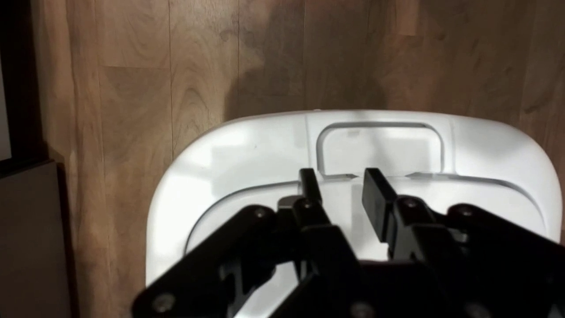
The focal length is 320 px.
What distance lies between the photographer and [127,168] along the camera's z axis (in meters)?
0.752

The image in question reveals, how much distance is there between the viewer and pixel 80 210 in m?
0.753

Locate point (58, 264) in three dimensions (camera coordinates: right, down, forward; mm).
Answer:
(-489, 225, 700)

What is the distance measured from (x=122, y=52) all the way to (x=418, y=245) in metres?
0.776

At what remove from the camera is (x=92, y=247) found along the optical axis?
2.526ft

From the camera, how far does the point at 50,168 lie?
26.47 inches

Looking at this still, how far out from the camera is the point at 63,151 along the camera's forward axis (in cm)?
72.6

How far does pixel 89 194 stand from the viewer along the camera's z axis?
0.750m

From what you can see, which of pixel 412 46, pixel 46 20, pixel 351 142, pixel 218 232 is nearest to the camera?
pixel 218 232

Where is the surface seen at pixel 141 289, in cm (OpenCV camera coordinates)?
(-35.5, 32.0, 80.4)

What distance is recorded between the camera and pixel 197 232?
0.203 metres

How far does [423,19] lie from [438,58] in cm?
10.4

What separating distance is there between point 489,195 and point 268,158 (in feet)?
0.516

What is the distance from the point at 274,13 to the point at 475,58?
0.525m

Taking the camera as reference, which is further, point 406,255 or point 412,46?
point 412,46

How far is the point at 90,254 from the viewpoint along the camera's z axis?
0.772m

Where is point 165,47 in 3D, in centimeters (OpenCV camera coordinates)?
(-26.5, -25.0, 72.2)

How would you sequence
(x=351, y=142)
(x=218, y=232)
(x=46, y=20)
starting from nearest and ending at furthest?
(x=218, y=232) → (x=351, y=142) → (x=46, y=20)

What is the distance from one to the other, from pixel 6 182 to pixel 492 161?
68.7cm

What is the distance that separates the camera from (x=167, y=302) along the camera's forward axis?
0.079 meters

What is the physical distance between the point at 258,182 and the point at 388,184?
87 mm

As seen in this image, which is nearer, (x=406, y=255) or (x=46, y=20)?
(x=406, y=255)

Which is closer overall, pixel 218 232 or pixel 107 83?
pixel 218 232
